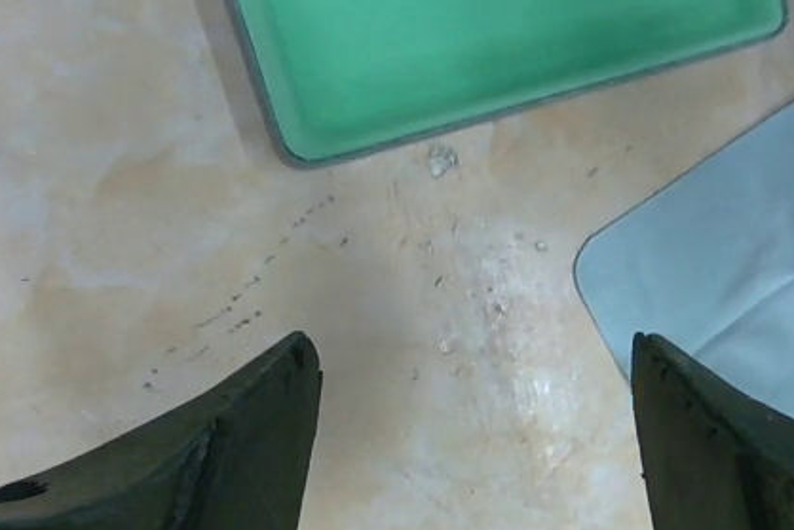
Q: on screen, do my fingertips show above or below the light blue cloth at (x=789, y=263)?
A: In the picture, the fingertips are below the light blue cloth at (x=789, y=263).
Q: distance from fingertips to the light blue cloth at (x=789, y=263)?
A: About 14.7 centimeters from the light blue cloth at (x=789, y=263).
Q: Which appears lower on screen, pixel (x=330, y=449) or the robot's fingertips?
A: Pixel (x=330, y=449) is lower in the image.
